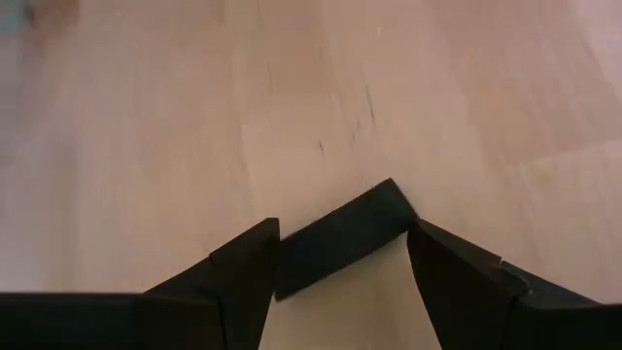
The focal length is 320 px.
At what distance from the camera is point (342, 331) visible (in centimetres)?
11.4

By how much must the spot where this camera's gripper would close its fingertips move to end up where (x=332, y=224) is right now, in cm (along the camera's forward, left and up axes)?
(0.7, 0.3, 0.2)

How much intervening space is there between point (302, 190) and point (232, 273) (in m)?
0.066

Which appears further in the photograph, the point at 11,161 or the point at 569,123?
the point at 11,161

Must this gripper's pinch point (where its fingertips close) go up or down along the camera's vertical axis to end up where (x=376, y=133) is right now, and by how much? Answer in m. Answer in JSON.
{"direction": "up", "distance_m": 0.037}

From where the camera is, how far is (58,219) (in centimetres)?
15.7

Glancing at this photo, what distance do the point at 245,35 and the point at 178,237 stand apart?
0.334 ft

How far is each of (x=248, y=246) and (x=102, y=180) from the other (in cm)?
11.7

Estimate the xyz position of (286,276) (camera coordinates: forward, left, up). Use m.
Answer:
(0.115, 0.010, -0.036)

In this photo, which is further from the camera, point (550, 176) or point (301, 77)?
point (301, 77)

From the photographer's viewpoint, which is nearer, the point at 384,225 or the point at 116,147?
the point at 384,225

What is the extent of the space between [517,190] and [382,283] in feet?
0.192

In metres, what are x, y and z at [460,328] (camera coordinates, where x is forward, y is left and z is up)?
(0.075, -0.035, -0.036)

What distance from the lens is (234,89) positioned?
149 mm

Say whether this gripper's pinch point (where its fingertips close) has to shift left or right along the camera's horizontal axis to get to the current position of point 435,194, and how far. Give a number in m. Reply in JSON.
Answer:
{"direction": "right", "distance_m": 0.035}

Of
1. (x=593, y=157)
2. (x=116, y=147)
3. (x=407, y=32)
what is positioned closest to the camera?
(x=593, y=157)

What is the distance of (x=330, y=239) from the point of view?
11.5cm

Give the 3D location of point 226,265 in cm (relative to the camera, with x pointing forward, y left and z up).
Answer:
(7.0, 1.9, -2.0)

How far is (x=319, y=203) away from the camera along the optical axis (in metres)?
0.127

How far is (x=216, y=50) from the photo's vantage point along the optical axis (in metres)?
0.157

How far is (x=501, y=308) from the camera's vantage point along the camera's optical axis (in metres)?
0.060

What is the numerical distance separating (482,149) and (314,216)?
0.225ft

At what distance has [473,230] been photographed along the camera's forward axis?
0.364 feet

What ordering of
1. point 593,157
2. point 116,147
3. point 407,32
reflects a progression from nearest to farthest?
1. point 593,157
2. point 407,32
3. point 116,147

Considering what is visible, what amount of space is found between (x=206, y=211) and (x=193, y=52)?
3.28 inches

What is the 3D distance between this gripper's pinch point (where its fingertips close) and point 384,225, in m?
0.016

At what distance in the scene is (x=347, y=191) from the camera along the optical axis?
0.125 metres
